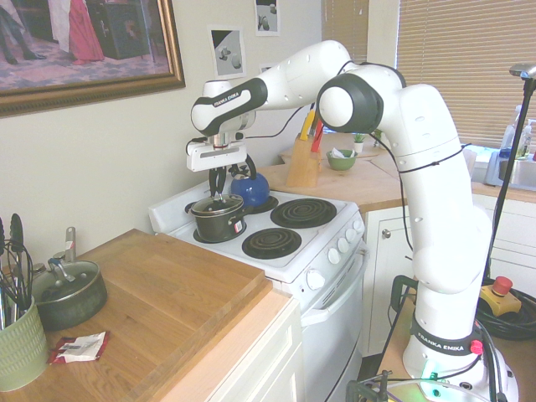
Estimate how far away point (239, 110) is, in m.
0.762
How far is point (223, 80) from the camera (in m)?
0.925
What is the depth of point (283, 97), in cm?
72.1
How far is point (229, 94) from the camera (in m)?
0.765
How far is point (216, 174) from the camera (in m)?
1.048
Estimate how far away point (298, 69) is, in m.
0.670
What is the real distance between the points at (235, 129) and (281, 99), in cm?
21.0
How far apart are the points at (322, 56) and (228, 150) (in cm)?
47.6
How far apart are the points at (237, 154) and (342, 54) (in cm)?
50.4
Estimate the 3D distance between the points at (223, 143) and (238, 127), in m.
0.105
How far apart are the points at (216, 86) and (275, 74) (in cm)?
26.1
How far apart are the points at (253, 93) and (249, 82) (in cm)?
2.5
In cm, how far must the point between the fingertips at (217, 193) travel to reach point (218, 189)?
2.0
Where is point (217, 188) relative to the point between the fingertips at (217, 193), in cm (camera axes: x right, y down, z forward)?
0.3, -1.3, -2.0
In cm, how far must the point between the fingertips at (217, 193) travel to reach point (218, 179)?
5.2
